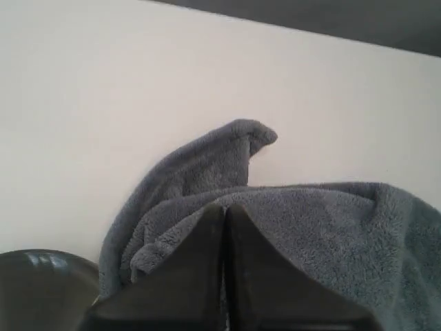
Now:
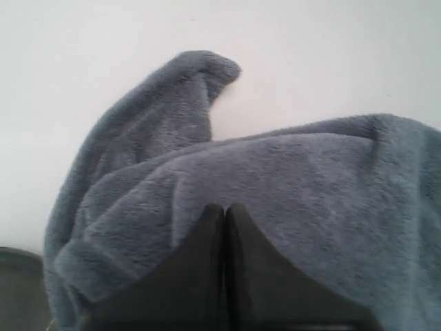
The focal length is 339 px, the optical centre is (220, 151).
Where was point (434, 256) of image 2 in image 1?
[414, 291]
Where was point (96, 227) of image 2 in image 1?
[171, 235]
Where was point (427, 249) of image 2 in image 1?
[409, 286]
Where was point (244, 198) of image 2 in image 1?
[280, 228]
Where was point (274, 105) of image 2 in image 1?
[297, 165]
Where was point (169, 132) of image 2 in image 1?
[215, 175]
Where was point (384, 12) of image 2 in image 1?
[387, 107]
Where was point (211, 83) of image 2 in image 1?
[253, 143]
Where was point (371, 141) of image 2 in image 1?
[372, 201]
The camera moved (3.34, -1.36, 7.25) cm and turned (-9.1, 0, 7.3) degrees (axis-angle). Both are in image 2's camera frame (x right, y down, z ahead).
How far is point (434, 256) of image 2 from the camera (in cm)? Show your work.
Match in image 1: (414, 291)
Lens distortion: small
Corrected for the turn = (414, 291) rotated by (9.1, 0, -7.3) degrees = (417, 207)
Shift in y = 207 - 256 = -49 px
Pixels from centre = 207 - 151 = 56 px
Depth = (focal length * move down - pixels from centre * move ahead) / shift = (339 * (-1.36) - 56 * 7.25) / (-49) = (-461.04 - 406) / (-49) = -867.04 / (-49) = 17.7 cm
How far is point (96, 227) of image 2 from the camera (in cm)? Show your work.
Match in image 1: (171, 235)
Lens distortion: small
Corrected for the turn = (171, 235) rotated by (9.1, 0, -7.3) degrees = (180, 185)
Shift in x = 180 - 96 = 84 px
Pixels from centre = 180 - 220 = -40 px
Depth = (focal length * move right - pixels from centre * move ahead) / shift = (339 * 3.34 - (-40) * 7.25) / 84 = (1132.26 - (-290)) / 84 = 1422.26 / 84 = 16.9 cm
